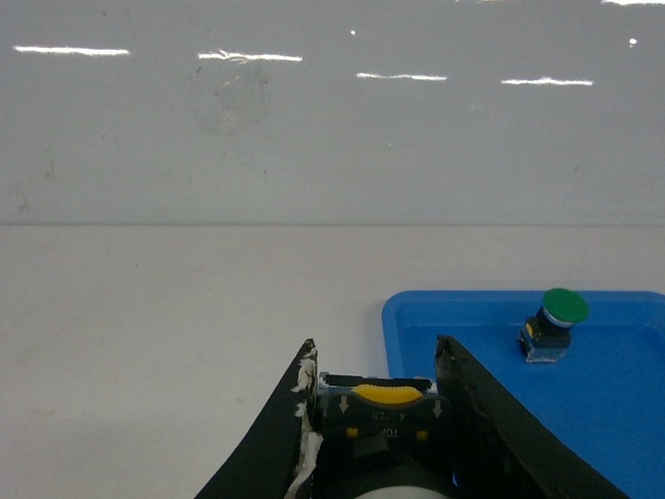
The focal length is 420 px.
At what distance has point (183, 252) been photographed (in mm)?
518

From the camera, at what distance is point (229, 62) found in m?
0.468

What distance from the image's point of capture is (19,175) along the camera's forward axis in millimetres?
515

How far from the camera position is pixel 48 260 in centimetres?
50.0

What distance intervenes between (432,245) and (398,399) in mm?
476

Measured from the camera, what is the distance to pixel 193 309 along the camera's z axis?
1.483 ft

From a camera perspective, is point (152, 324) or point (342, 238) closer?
point (152, 324)

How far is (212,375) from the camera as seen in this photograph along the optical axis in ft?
1.292

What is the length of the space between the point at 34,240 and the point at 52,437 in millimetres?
290

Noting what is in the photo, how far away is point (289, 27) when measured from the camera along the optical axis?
17.90 inches

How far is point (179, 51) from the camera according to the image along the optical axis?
0.458 meters

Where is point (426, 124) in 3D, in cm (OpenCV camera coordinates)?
(10.4, -17.1, 52.1)

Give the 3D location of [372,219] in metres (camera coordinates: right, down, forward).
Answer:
(0.041, -0.058, 0.579)

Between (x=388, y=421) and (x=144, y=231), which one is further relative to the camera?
(x=144, y=231)

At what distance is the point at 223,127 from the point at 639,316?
1.692ft

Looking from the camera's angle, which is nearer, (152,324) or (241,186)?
(152,324)

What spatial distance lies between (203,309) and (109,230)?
0.201 metres

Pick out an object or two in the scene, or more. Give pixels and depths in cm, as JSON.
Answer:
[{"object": "black switch block", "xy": [379, 411], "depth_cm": 8.0}]
